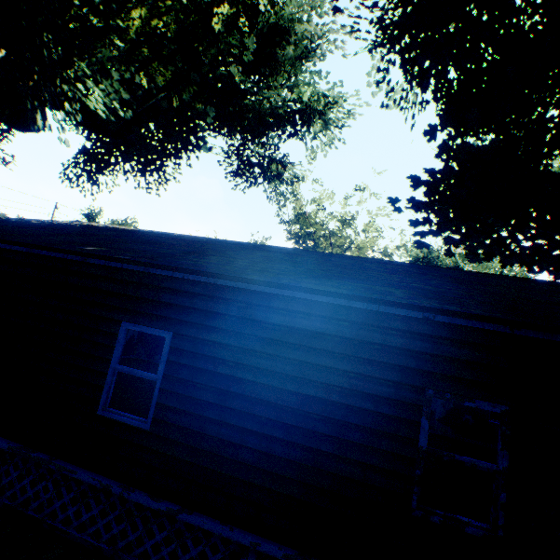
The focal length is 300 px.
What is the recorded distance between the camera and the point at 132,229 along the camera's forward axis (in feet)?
36.2

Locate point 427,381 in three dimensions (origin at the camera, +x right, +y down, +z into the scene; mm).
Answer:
(2024, 1402, 4131)

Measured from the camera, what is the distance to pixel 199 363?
190 inches

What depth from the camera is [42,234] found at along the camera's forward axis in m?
5.81

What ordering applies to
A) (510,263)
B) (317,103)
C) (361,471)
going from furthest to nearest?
(317,103) → (510,263) → (361,471)

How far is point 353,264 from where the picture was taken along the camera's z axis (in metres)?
7.03

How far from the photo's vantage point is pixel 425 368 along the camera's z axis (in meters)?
4.17

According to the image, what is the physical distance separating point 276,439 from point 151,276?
3.46m

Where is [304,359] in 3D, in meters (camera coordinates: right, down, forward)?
(0.36, 1.20, 4.52)

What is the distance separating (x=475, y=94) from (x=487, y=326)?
9212mm

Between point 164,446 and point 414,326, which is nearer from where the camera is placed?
point 414,326

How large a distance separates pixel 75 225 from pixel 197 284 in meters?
7.57

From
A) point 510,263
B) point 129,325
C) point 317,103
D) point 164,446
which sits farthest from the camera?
point 317,103

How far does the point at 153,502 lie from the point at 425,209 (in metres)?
8.80

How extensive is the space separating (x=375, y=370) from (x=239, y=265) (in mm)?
2533

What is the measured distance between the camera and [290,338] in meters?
4.63

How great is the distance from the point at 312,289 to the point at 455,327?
2.30m

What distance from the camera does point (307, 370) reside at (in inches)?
176

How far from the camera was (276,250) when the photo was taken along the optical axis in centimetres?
878

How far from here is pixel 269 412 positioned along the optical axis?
4464 mm

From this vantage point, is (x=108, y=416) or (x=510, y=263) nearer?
(x=108, y=416)

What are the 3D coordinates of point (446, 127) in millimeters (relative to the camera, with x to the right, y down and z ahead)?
(4289, -3934, 7808)

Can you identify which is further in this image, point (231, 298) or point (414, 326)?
point (231, 298)
